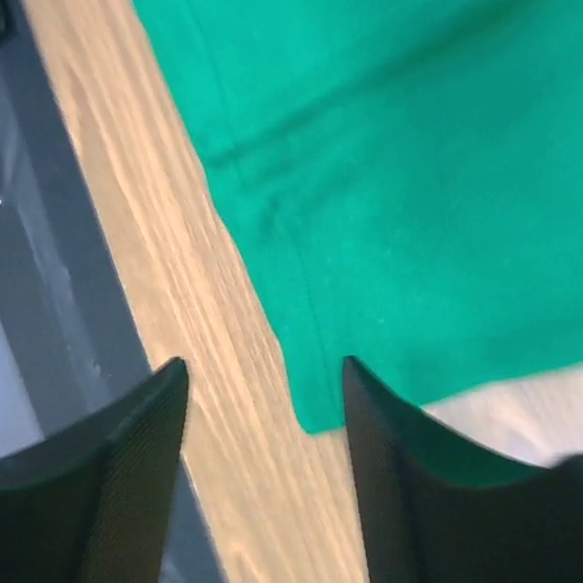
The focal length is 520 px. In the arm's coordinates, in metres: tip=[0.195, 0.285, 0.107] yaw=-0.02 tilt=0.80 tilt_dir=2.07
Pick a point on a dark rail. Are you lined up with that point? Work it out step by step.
Dark rail: at (55, 284)
Where the gripper would land, going straight down: (371, 304)
Error right in the image ≈ -0.209 m
Error up in the image ≈ -0.004 m
Image right, in the arm's axes = (cos(yaw), sin(yaw)) = (cos(-0.02), sin(-0.02)) = (1.000, -0.020)
Image up, in the arm's axes = (-sin(yaw), cos(yaw)) = (0.020, 1.000)
Move = error right × image right + error up × image up = -0.209 × (1.000, -0.020) + (-0.004) × (0.020, 1.000) = (-0.209, 0.000) m
Target = tip + move = (0.195, 0.285) + (-0.209, 0.000) = (-0.014, 0.285) m
Length of the move = √((-0.209)² + 0.000²) = 0.209 m
Lined up (within 0.02 m)? 0.209 ≥ 0.02, so no
